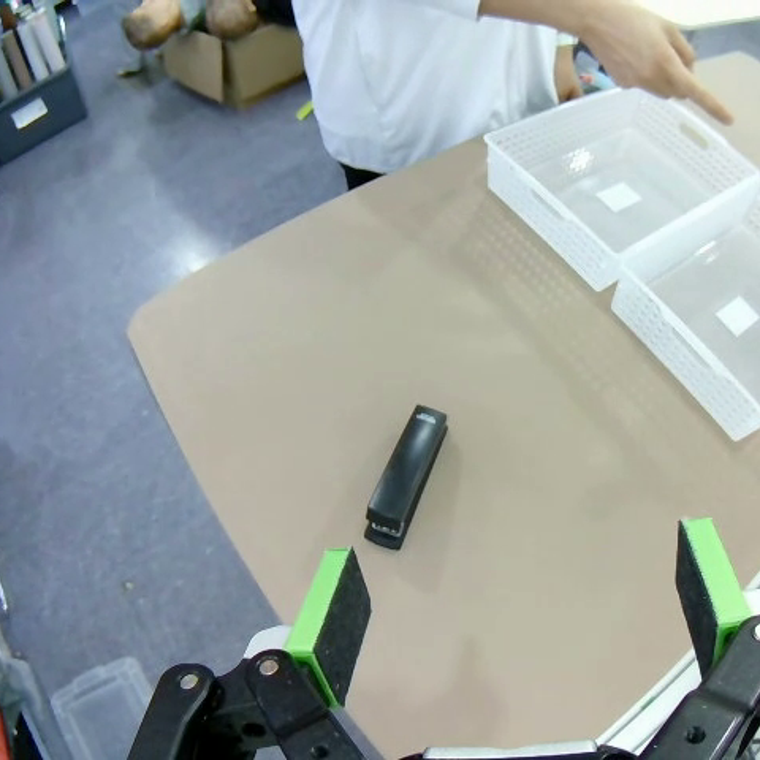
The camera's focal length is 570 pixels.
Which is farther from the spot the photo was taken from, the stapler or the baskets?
The baskets.

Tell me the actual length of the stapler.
119 mm.

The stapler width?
34 mm.

